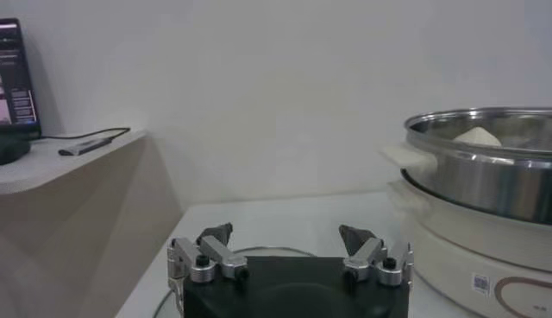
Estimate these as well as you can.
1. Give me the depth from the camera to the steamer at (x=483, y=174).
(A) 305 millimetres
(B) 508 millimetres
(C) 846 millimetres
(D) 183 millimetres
(A)
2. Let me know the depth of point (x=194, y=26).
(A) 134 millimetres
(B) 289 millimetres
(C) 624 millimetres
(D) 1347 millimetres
(C)
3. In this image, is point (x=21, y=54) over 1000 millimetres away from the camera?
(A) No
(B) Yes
(A)
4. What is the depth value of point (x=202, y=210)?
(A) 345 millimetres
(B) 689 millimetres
(B)
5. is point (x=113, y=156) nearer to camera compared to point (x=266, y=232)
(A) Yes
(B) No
(B)
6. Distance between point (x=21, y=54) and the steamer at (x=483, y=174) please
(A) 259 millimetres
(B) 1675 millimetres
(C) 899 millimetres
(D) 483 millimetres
(C)
